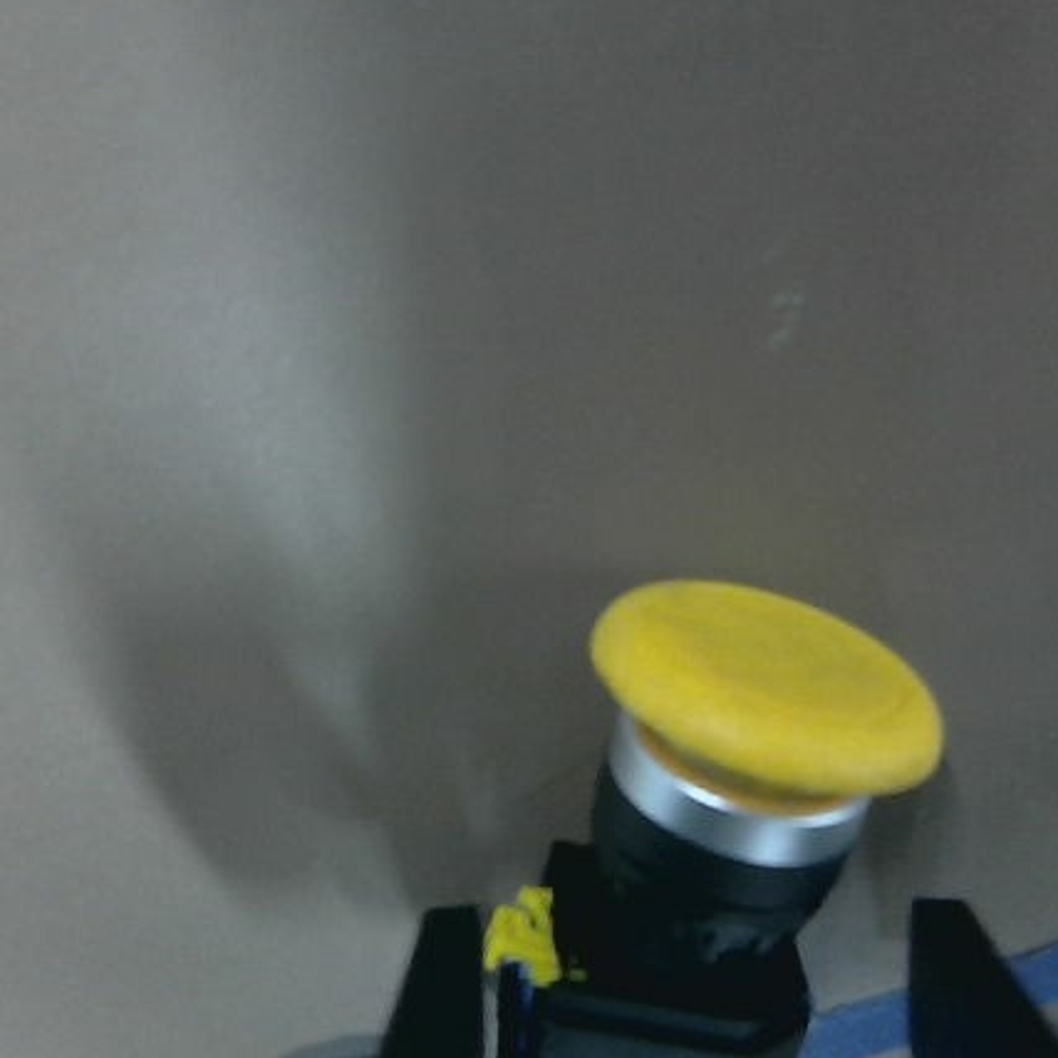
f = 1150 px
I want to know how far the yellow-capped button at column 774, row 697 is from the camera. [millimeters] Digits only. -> 124
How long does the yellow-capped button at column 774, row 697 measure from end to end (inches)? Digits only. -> 1.7
